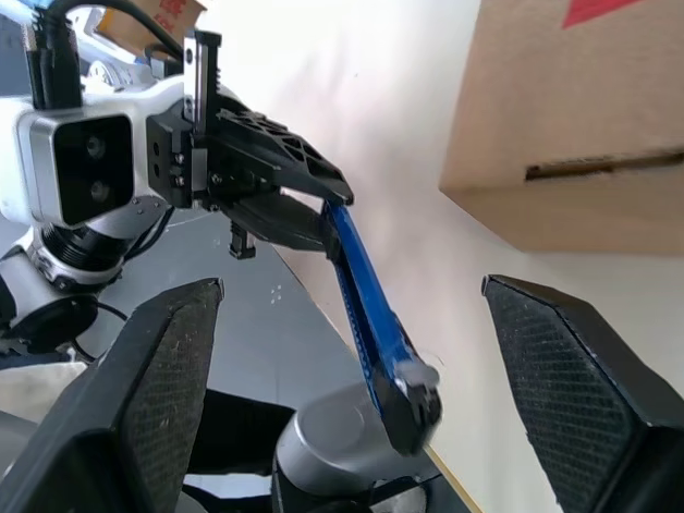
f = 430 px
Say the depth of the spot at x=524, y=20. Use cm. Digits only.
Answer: 13.1
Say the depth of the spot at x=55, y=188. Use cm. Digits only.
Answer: 14.9
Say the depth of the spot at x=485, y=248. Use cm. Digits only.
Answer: 18.6
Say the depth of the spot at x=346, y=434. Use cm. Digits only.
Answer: 36.1
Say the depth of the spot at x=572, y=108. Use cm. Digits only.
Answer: 11.1
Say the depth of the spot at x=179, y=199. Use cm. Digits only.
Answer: 18.2
